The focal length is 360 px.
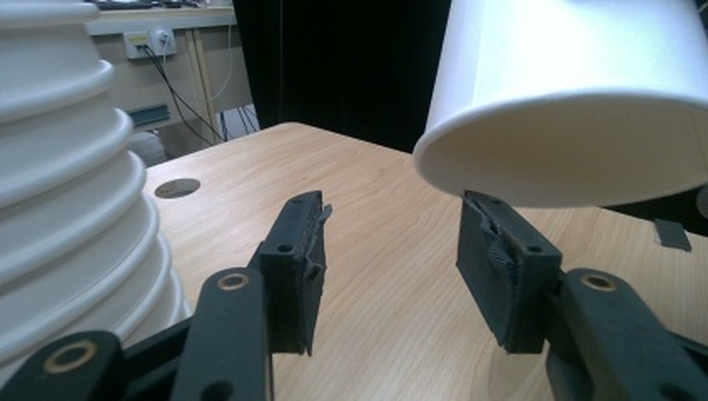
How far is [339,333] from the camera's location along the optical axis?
0.24m

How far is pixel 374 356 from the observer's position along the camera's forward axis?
0.22 m

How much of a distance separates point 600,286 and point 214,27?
166.7cm

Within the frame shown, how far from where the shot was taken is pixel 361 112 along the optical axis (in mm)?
1384

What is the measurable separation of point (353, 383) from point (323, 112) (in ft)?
4.37

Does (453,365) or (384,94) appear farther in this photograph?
(384,94)

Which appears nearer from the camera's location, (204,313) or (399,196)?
(204,313)

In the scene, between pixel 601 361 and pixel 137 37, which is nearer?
pixel 601 361

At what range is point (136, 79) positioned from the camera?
4.322ft

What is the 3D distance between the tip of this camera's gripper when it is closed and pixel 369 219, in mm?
243

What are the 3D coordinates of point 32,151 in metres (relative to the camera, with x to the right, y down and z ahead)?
(-0.059, -0.009, 0.066)

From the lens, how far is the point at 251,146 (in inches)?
20.59

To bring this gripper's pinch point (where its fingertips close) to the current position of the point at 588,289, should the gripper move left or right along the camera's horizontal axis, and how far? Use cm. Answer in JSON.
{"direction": "right", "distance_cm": 3.3}

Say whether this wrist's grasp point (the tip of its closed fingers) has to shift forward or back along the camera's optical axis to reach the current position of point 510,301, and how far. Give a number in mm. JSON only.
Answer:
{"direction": "back", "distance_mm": 38}

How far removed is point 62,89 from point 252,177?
1.215ft

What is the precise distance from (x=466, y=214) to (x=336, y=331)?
165mm

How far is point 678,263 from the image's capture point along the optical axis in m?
0.29

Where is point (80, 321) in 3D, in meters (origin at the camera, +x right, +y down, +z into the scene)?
(-0.060, 0.026, 0.078)

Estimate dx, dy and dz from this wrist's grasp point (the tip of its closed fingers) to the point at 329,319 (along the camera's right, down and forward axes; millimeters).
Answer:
(-27, 74, 135)

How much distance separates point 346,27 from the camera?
127.1cm

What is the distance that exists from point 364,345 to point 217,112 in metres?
1.56

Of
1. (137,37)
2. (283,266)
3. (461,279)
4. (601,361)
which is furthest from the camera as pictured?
(137,37)

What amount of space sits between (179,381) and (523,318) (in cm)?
6.5

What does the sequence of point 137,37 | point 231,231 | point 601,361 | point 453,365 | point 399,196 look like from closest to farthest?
1. point 601,361
2. point 453,365
3. point 231,231
4. point 399,196
5. point 137,37

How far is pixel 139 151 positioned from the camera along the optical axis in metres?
1.98

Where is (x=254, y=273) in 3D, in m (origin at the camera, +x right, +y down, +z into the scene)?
(-0.020, 0.014, 0.071)

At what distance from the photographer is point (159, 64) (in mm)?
1339
